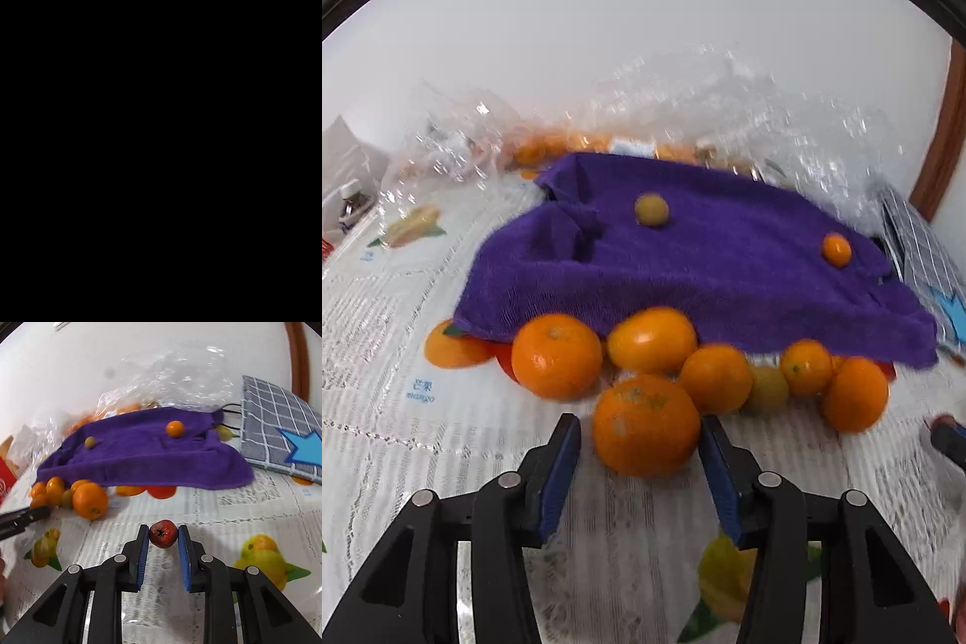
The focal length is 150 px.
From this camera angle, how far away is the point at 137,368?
1.237ft

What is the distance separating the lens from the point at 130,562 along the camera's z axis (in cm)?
7.1

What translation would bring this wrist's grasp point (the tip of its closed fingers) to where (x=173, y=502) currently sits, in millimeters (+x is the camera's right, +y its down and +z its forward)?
(11, -21, 39)

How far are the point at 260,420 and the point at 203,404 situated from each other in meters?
0.12

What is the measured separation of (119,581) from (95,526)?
11.7cm

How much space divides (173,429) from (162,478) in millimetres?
110

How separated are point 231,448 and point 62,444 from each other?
1.172 feet

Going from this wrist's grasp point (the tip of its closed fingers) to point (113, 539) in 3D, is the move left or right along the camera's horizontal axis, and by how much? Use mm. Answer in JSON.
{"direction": "left", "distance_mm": 53}

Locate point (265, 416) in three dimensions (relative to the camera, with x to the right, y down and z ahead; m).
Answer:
(0.204, -0.134, 0.226)

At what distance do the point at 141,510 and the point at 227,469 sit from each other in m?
0.11

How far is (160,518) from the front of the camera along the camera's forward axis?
0.15 metres

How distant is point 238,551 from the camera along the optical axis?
111 millimetres

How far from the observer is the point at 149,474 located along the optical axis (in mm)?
184

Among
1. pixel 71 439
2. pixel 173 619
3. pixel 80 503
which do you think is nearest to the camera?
pixel 173 619

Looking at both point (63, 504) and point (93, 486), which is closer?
point (93, 486)

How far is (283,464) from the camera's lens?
5.80 inches

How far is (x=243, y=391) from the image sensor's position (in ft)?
0.94

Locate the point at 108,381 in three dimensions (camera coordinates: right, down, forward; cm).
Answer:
(-17.1, -33.4, 39.6)

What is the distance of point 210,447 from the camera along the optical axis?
0.534 feet

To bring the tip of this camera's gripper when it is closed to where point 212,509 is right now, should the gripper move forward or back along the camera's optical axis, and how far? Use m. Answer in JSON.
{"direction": "forward", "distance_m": 0.022}

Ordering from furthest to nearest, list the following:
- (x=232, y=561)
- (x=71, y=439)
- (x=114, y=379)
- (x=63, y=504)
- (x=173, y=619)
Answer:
1. (x=114, y=379)
2. (x=71, y=439)
3. (x=63, y=504)
4. (x=232, y=561)
5. (x=173, y=619)

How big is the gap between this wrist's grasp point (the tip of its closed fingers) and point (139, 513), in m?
0.05

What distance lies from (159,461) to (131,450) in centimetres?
10.4

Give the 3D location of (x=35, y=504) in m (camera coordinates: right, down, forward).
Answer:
(-0.193, 0.030, 0.173)

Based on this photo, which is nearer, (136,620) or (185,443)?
(136,620)

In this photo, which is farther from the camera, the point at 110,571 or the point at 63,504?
the point at 63,504

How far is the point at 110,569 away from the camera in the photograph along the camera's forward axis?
2.48 inches
